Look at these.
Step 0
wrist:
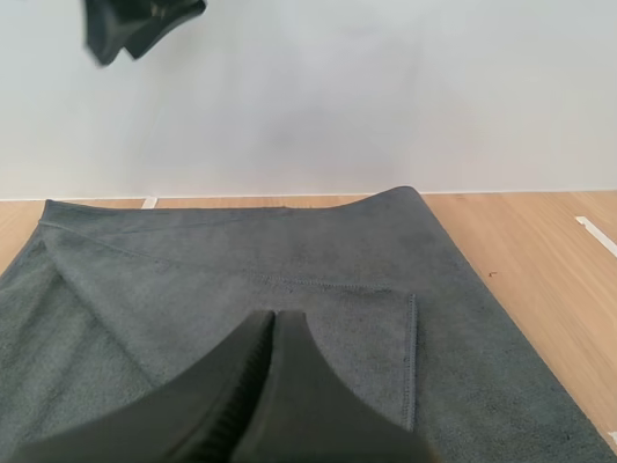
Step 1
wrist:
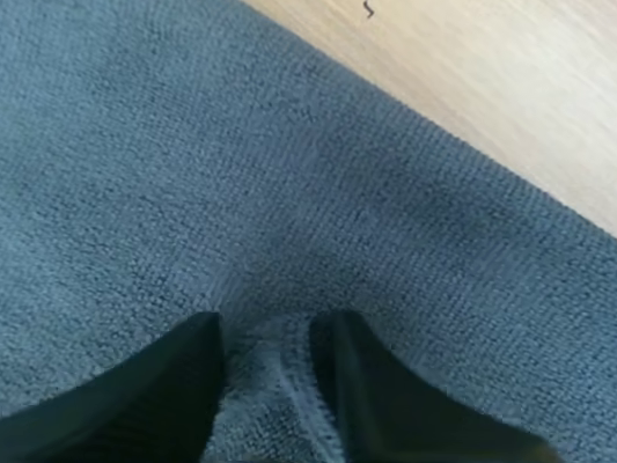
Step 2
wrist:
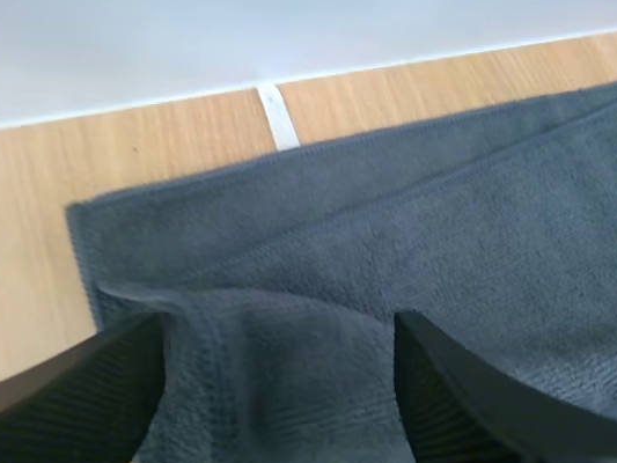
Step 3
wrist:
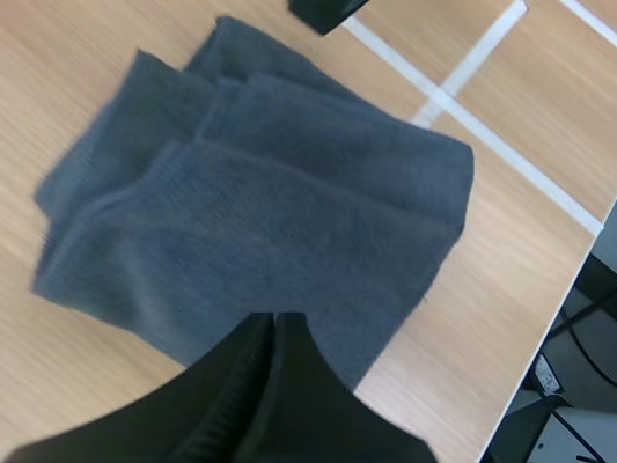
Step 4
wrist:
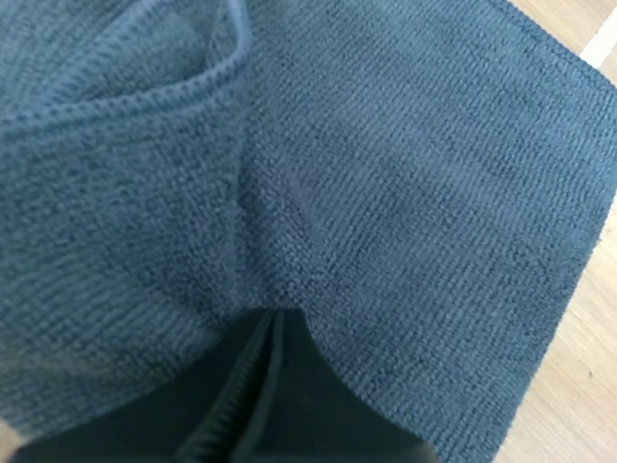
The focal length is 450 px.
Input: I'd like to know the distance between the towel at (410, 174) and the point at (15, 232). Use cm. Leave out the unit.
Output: 11.7
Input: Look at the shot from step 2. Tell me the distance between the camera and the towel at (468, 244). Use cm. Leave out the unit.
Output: 19.7
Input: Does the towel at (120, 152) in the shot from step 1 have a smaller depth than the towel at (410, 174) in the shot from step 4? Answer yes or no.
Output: Yes
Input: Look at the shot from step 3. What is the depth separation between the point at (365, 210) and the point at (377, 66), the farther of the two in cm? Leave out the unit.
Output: 4.4
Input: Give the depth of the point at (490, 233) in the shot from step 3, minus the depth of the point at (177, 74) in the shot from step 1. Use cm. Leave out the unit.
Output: 18.4
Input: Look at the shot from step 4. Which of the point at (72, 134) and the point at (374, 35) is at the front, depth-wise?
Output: point at (72, 134)
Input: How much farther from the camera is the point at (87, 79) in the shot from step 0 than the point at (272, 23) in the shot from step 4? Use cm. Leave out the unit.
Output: 26.8
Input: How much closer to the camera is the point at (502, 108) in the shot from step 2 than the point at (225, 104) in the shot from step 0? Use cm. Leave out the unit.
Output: 22.1
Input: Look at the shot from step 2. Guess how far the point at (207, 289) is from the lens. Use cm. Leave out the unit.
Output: 17.0
